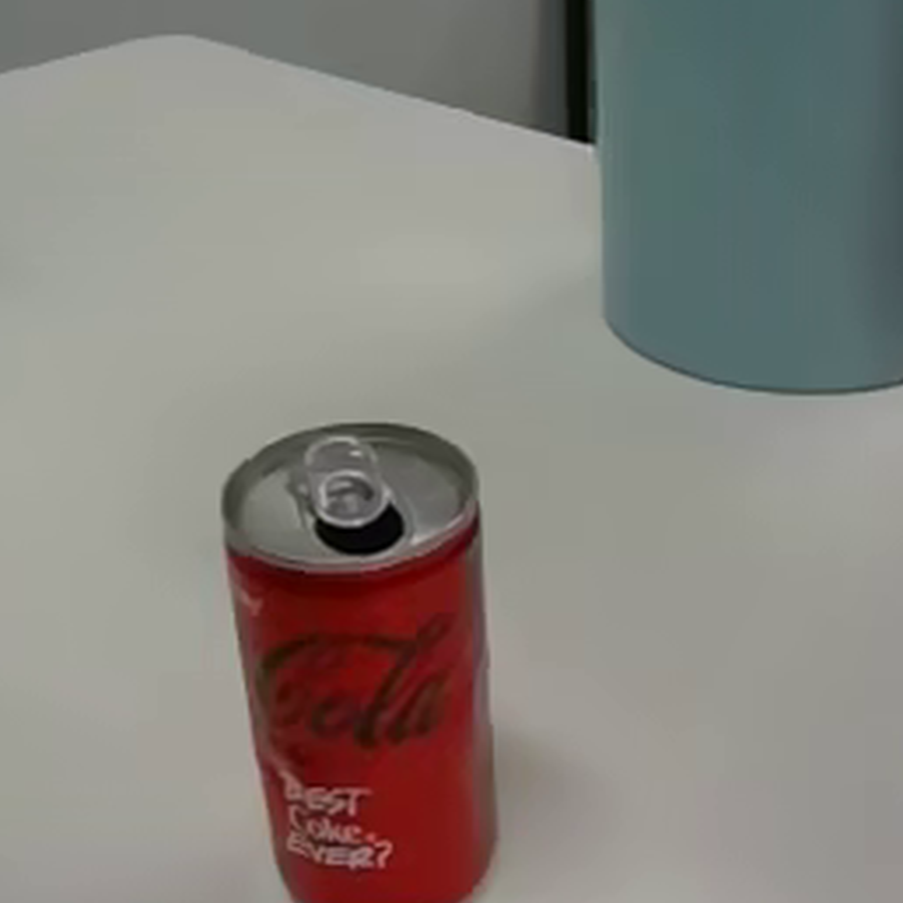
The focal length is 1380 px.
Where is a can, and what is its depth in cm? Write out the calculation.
Pixel: (365, 673)
Opposite edges: (247, 686), (488, 674)
Span in the image = √((488 − 247)² + (686 − 674)²) = 241 px
Real span ≈ 5.0 cm
Distance from the camera = focal length × real span ÷ span in the image = 1380 × 5.0 ÷ 241 = 28.6 cm
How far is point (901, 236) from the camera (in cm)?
47.3
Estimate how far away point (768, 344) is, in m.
0.496
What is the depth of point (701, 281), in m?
0.498
